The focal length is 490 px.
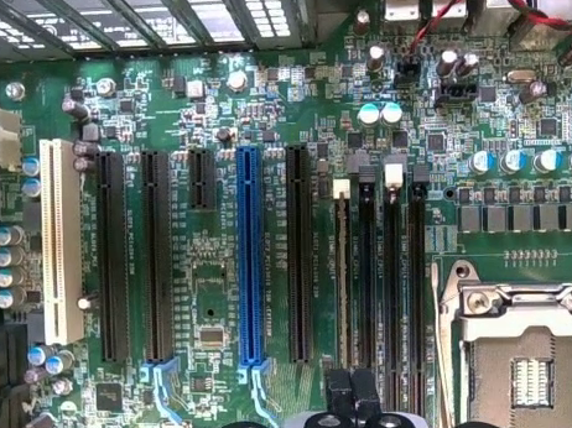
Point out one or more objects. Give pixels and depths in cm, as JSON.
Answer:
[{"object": "processor socket", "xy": [528, 371], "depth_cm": 19.2}]

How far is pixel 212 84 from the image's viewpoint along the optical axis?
0.22 m

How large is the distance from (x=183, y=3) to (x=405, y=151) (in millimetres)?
102

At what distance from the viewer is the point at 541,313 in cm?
18.6

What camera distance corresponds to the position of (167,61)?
0.22m

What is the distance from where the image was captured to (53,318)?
0.20 m

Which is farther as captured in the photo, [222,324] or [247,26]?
[222,324]

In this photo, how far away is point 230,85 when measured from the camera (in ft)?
0.70

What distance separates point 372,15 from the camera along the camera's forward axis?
20.4 cm

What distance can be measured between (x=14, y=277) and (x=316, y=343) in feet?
0.44

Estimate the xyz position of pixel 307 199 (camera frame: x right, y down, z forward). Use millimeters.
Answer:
(9, -6, 202)

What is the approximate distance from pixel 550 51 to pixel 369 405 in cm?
16.4

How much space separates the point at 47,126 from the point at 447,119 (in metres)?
0.17

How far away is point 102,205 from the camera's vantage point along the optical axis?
209 millimetres

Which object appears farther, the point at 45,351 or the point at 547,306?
the point at 45,351

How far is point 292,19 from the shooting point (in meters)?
0.18

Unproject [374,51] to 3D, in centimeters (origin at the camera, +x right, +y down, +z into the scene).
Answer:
(3.5, -6.4, 19.5)
